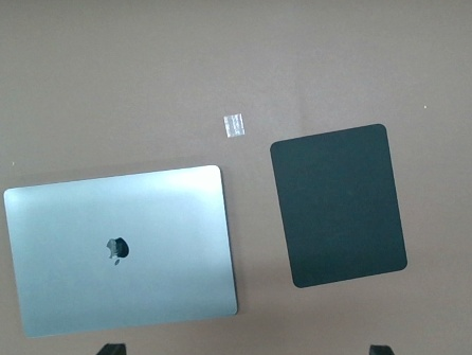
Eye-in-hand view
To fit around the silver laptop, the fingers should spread 21 centimetres.
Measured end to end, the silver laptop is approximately 30 centimetres.
